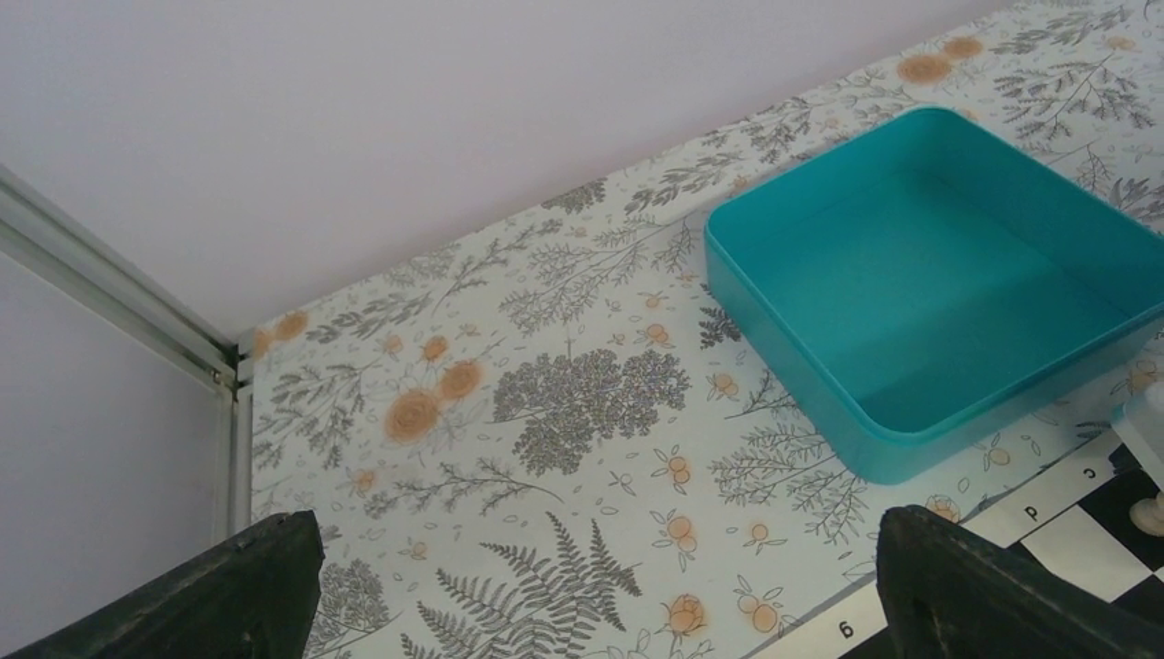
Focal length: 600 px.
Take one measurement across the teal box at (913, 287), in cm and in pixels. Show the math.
Actual span ≈ 19.5 cm
Edges: (770, 365), (1089, 194)
Span in pixels = √((1089 - 770)² + (365 - 194)²) = 362 px
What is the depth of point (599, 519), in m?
0.340
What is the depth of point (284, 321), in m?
0.495
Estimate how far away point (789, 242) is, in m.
0.416
